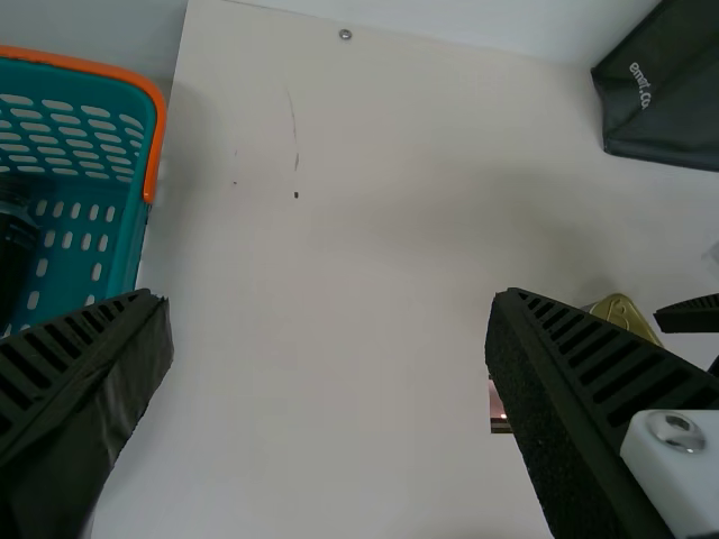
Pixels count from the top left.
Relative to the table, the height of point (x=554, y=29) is 45 mm.
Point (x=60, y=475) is 301 mm above the table.
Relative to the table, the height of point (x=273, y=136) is 0 mm.
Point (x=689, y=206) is 0 mm above the table.
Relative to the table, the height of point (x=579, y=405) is 316 mm.
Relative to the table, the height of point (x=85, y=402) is 299 mm.
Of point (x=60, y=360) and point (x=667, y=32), point (x=667, y=32) is lower.
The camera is 386 mm above the table.
